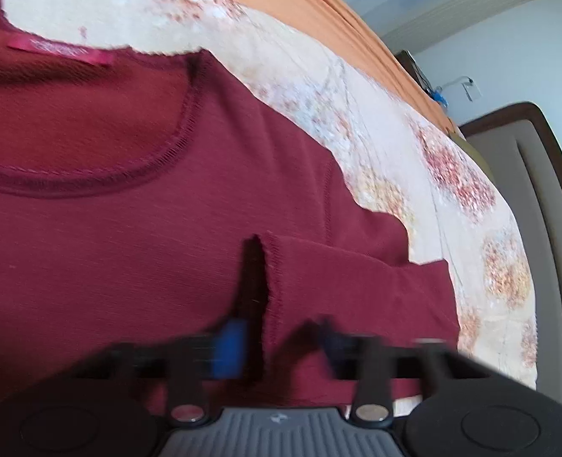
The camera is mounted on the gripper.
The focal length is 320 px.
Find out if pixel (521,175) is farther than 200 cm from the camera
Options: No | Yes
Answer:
No
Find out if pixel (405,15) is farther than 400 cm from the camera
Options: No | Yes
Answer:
No
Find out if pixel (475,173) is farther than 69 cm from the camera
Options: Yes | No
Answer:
No
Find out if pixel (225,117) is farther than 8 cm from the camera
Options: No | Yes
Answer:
Yes
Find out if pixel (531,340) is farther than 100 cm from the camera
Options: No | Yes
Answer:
No
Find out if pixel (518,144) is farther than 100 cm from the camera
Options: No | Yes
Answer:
Yes
